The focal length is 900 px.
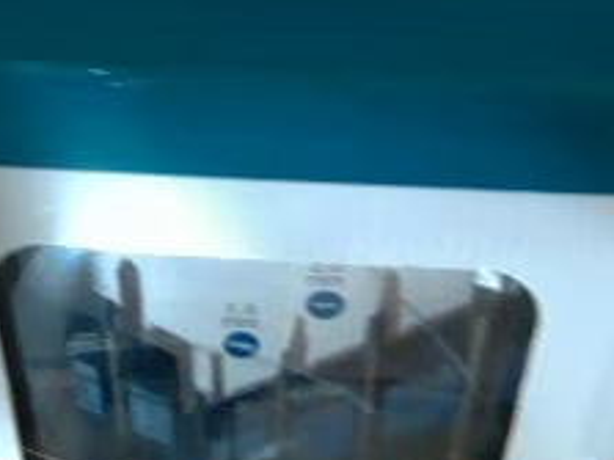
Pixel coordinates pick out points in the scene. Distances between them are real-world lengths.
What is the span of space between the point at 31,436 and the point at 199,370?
1.9 cm

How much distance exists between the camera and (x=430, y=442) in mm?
96

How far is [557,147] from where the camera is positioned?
0.070m

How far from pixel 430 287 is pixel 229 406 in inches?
1.01

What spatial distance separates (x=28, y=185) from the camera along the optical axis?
7.2 centimetres

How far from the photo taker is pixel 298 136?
70 mm

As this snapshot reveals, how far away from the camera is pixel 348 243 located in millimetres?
75

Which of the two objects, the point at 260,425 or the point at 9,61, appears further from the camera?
the point at 260,425

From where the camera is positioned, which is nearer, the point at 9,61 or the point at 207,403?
the point at 9,61

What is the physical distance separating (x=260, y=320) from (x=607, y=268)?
0.109ft

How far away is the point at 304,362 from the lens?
9.3cm

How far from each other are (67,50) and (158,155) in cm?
1.1

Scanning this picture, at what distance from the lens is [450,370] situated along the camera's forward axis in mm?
91

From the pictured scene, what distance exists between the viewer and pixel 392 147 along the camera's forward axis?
0.231 ft

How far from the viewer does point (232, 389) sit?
0.095 meters

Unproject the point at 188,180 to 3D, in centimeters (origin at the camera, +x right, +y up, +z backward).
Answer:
(-1.0, 0.4, -7.2)

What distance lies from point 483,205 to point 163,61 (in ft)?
0.091

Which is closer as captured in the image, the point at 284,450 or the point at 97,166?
the point at 97,166

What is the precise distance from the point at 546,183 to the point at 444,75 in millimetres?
12

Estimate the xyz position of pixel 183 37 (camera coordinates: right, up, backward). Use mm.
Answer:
(-10, 16, -71)

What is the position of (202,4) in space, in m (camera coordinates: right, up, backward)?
(-0.009, 0.019, -0.074)
